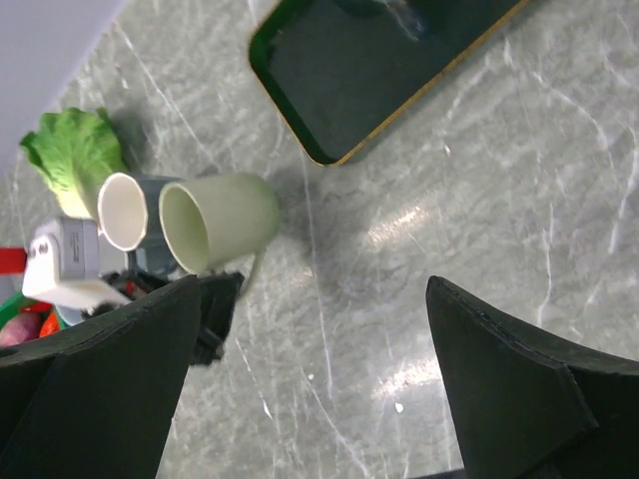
At which pixel can you see a mug, and how far away, in cm? Not visible? Then just say can't see it.
(225, 218), 35 cm
Where in the image do you see the dark tray, and how far from the camera (in cm)? Not visible? Then just say can't see it.
(379, 70), 38 cm
